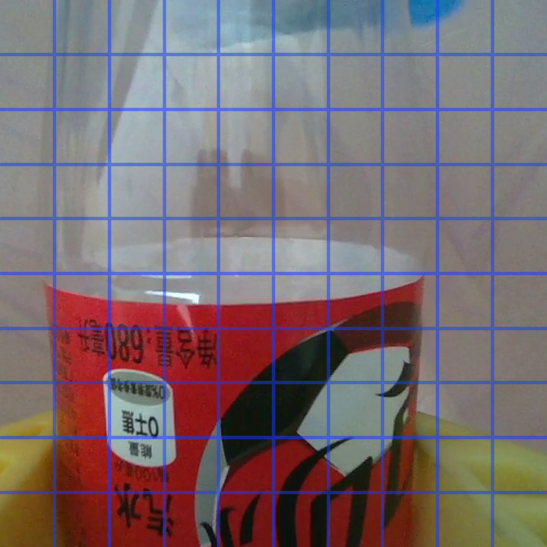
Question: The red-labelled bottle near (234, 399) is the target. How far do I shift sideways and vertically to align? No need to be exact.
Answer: 0.00 metres to the left and 0.03 metres up

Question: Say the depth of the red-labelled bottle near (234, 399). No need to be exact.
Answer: 0.06 metres

